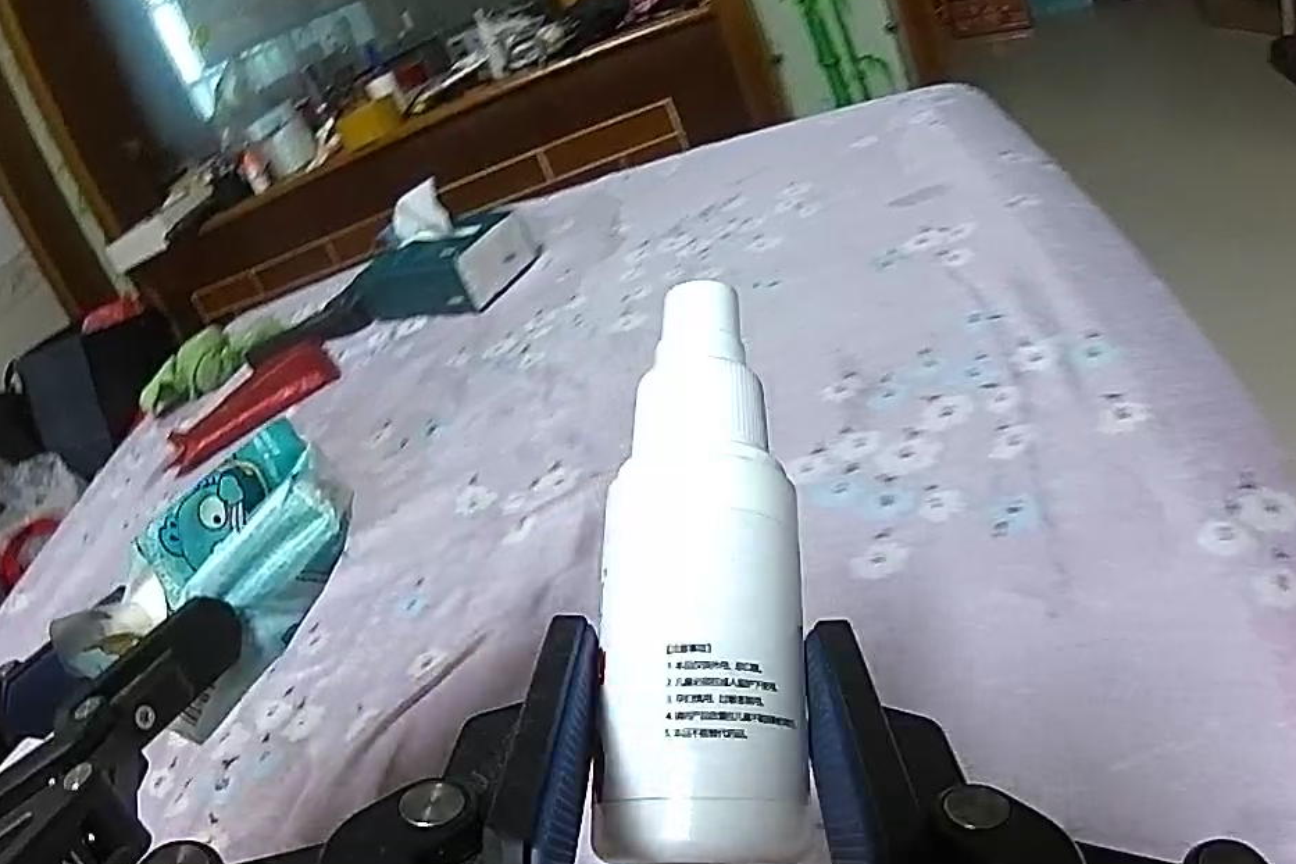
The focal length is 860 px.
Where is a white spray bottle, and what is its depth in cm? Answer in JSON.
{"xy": [704, 745], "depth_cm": 9.9}
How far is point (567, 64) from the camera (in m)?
1.126
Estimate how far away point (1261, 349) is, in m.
1.392
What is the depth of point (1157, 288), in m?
0.379
